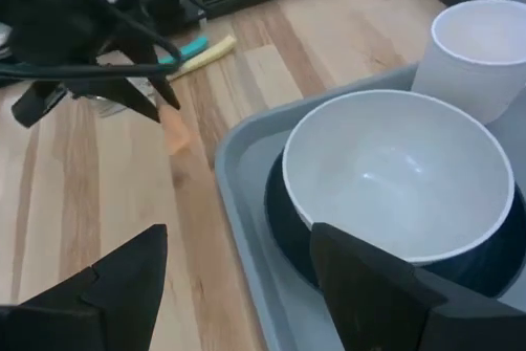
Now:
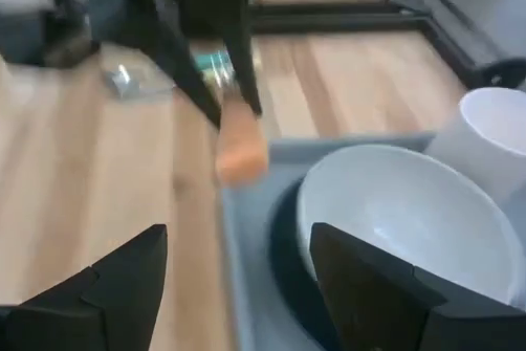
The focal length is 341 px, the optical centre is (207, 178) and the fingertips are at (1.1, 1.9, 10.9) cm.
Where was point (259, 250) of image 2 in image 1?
[262, 222]
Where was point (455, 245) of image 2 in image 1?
[449, 174]
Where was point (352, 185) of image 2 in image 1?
[338, 138]
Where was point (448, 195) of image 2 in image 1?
[435, 124]
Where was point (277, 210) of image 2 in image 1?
[270, 179]
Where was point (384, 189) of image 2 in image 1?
[370, 133]
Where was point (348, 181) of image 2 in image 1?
[332, 135]
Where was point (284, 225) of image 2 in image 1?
[278, 194]
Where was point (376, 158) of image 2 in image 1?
[357, 105]
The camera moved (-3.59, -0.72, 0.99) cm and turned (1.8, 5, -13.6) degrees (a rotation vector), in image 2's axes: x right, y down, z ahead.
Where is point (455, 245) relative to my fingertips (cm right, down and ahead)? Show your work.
In image 1: (449, 174)
Lens distortion: small
Without the rotation = (449, 174) rotated by (-1.8, -5, 13.6) degrees = (401, 235)
Shift in x = 401 − 455 = -54 px
Pixels from centre = 401 − 207 = 194 px
Depth = (focal length × move right − pixels from centre × move ahead) ÷ shift = (341 × (-3.59) − 194 × 0.99) ÷ (-54) = (-1224.19 − 192.06) ÷ (-54) = -1416.25 ÷ (-54) = 26.2 cm
Right of the camera ≈ 19.3 cm
Down from the camera ≈ 5.2 cm
Offset = (right, down, depth) − fingertips = (19.3, 5.2, 26.2) − (1.1, 1.9, 10.9) = (18.2, 3.3, 15.3) cm
Between the fingers? no
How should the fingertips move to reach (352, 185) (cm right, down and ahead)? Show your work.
In image 1: (338, 138)
Lens distortion: small
Without the rotation = (338, 138) rotated by (-1.8, -5, 13.6) degrees = (309, 177)
Shift in x = 309 − 352 = -43 px
Pixels from centre = 309 − 207 = 102 px
Depth = (focal length × move right − pixels from centre × move ahead) ÷ shift = (341 × (-3.59) − 102 × 0.99) ÷ (-43) = (-1224.19 − 100.98) ÷ (-43) = -1325.17 ÷ (-43) = 30.8 cm
Right of the camera = (x − centre x) × depth ÷ focal length = (352 − 207) × 30.8 ÷ 341 = 13.1 cm
Down from the camera = (y − centre y) × depth ÷ focal length = (185 − 178) × 30.8 ÷ 341 = 0.6 cm
Offset = (right, down, depth) − fingertips = (13.1, 0.6, 30.8) − (1.1, 1.9, 10.9) = (12.0, -1.3, 19.9) cm
Between the fingers? no
